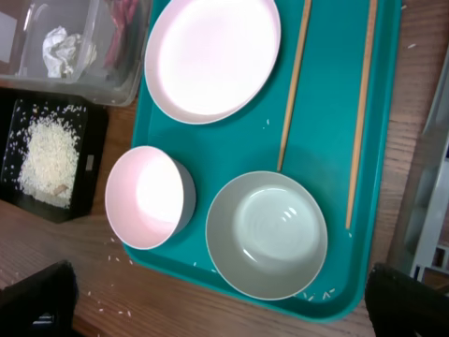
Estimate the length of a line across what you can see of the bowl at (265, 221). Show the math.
Physical span: about 11.9 cm
Edge pixels: (221, 190), (311, 281)
Span in the image = sqrt((311 - 221)^2 + (281 - 190)^2) = 128 px
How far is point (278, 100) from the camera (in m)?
0.34
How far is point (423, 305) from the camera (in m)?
0.07
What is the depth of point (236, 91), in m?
0.36
